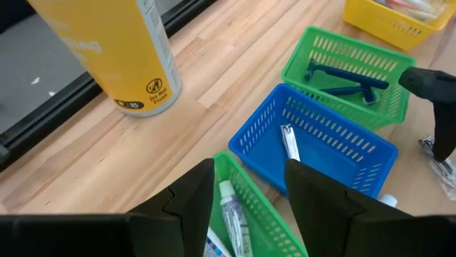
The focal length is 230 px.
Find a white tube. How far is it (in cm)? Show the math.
Location: (235, 220)
Edge pixels: (225, 223), (244, 217)
Size in pixels = sqrt((244 - 225)^2 + (223 - 217)^2) = 20 px
Real size ≈ 2.1 cm
Depth = focal length * real size / size in pixels = 230 * 2.1 / 20 = 24.1 cm
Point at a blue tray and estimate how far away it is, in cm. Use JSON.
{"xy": [344, 150], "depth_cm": 29.4}
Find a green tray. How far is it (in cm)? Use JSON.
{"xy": [276, 243], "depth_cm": 24.5}
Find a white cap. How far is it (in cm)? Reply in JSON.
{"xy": [226, 190], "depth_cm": 26.7}
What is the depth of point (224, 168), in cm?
26.7
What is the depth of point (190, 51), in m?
0.401
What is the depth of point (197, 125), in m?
0.333
